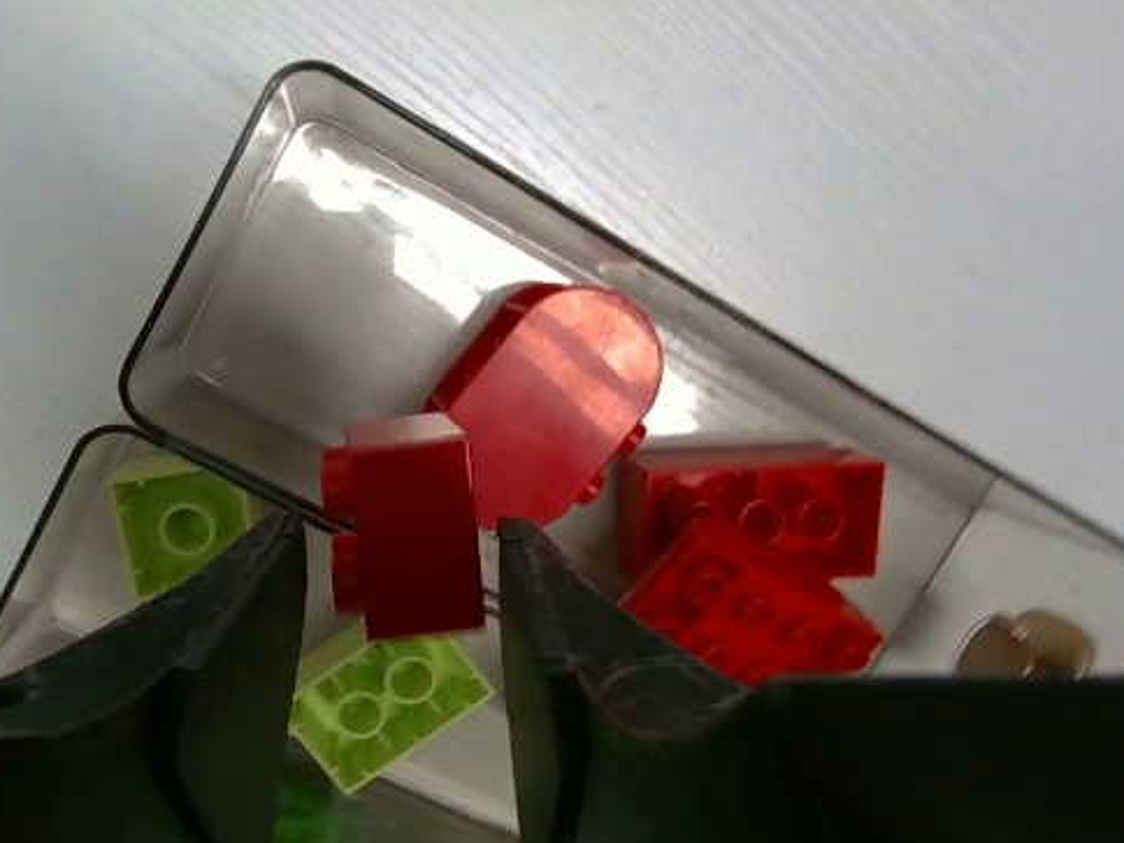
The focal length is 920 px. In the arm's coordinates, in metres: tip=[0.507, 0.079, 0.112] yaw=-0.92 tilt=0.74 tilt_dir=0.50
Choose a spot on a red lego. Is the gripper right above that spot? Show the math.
Red lego: pixel (405, 526)
Where the gripper would land: (400, 536)
Offset right in the picture ~ 0.000 m
Offset up in the picture ~ 0.005 m
Picture right, in the arm's axes = (cos(yaw), sin(yaw)) = (cos(-0.92), sin(-0.92)) = (0.606, -0.796)
Picture up, in the arm's axes = (-sin(yaw), cos(yaw)) = (0.796, 0.606)
Move = offset right * picture right + offset up * picture up = 0.000 * (0.606, -0.796) + 0.005 * (0.796, 0.606) = (0.004, 0.003) m
New position = tip + move = (0.507, 0.079) + (0.004, 0.003) = (0.511, 0.082) m
Distance to move = sqrt(0.004**2 + 0.003**2) = 0.005 m
Lined up (within 0.02 m)? 0.005 < 0.02, so yes
